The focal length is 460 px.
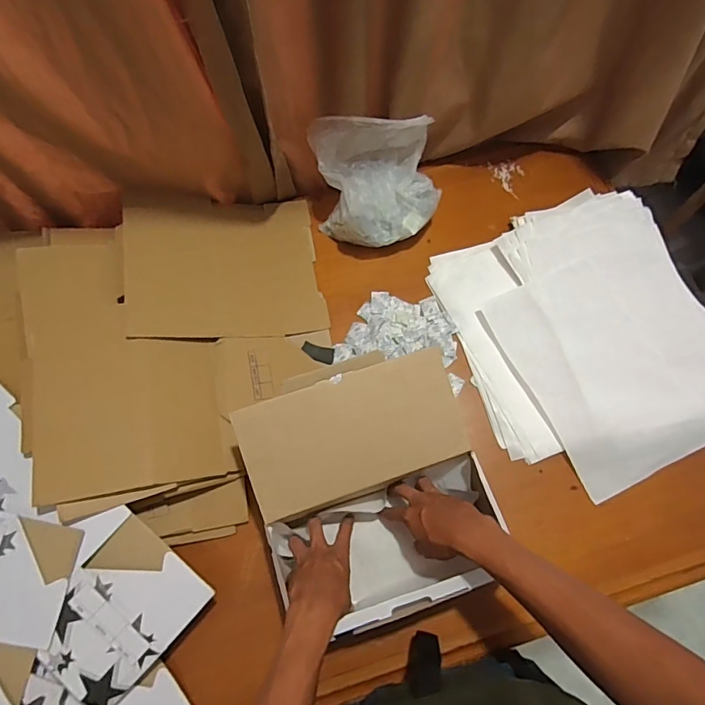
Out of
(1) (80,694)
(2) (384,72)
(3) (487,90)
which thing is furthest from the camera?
(3) (487,90)

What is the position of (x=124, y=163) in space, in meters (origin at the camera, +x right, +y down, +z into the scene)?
(-0.338, -0.280, 0.686)

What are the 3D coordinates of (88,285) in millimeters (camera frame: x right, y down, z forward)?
(-389, -98, 683)

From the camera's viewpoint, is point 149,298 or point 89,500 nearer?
point 89,500

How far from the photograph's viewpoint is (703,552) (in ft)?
2.170

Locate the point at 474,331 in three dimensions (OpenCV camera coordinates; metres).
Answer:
(0.200, -0.035, 0.761)

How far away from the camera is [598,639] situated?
15.97 inches

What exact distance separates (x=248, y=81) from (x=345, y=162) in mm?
244

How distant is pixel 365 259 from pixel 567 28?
1.462 ft

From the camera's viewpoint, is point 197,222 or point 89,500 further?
point 197,222

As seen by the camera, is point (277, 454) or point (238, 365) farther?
point (238, 365)

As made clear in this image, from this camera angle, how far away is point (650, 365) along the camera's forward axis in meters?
0.719

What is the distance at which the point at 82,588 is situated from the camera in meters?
0.571

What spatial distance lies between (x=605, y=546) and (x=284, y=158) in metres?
0.771

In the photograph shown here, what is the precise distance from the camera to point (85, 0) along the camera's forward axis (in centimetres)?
46.3

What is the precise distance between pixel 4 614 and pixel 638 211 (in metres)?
1.112

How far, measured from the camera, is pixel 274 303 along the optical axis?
78.4cm

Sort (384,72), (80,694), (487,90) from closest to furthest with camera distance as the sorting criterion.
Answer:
(80,694)
(384,72)
(487,90)

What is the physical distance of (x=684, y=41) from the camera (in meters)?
0.612

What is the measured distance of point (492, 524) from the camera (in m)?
0.512

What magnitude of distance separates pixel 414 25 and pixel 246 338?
49.9 cm

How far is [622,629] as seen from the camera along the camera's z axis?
15.82 inches

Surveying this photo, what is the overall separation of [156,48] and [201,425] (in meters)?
0.475
